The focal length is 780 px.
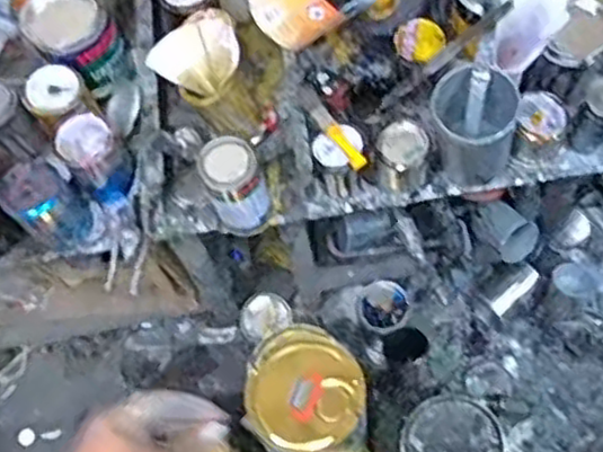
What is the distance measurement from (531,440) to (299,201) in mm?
713

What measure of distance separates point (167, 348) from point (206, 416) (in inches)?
39.63

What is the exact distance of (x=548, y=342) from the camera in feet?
4.821

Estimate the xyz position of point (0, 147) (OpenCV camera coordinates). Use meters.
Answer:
(-0.379, -0.101, 1.031)

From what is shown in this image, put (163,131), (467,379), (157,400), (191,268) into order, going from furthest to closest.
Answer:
(467,379), (191,268), (163,131), (157,400)

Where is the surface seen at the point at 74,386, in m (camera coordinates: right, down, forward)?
(-0.429, 0.306, 1.548)

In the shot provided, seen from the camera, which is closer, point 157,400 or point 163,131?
point 157,400

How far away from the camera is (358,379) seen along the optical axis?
3.531 ft

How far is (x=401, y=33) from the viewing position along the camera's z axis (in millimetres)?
1011

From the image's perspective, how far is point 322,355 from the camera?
112.5 cm

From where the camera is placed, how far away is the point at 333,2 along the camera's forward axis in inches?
38.31

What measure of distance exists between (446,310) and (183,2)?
0.796 m

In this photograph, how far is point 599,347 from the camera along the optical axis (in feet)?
4.714

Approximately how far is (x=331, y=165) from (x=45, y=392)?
857mm

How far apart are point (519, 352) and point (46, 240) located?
0.903m

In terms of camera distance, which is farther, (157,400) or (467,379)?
(467,379)

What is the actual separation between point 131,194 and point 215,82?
0.602 feet

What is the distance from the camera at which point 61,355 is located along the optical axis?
5.129 feet

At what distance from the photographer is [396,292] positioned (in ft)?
4.664

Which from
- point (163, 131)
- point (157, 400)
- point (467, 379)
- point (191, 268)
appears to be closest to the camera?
point (157, 400)

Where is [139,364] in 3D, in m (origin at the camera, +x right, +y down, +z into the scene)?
(-0.310, 0.267, 1.549)

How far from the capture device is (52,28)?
1.002m
